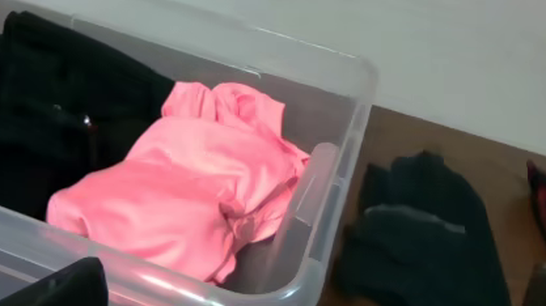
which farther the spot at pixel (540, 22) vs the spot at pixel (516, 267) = The spot at pixel (540, 22).
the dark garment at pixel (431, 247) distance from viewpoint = 31.8 cm.
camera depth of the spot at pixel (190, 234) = 26.1 cm.
